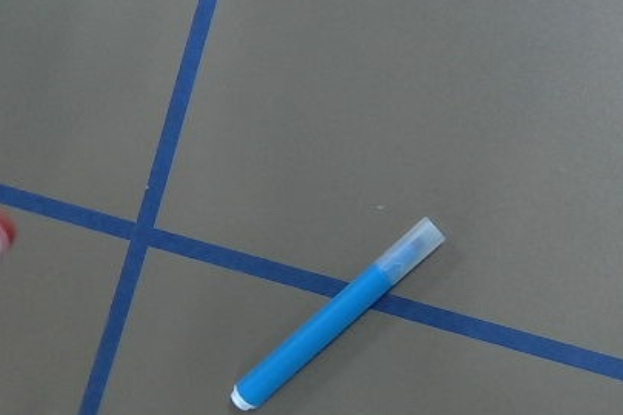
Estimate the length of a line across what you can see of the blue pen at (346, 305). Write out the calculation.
True span ≈ 13.1 cm
Edges: (236, 405), (434, 227)
Span in the image = √((434 - 236)² + (405 - 227)²) = 266 px
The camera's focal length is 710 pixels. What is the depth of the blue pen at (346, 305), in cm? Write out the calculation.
Depth = focal length × true span / span in the image = 710 × 13.1 / 266 = 35.0 cm
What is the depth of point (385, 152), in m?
0.37
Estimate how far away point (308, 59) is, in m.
0.37
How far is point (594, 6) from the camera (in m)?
0.36
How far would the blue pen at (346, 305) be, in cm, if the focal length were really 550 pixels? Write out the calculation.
Depth = focal length × true span / span in the image = 550 × 13.1 / 266 = 27.1 cm
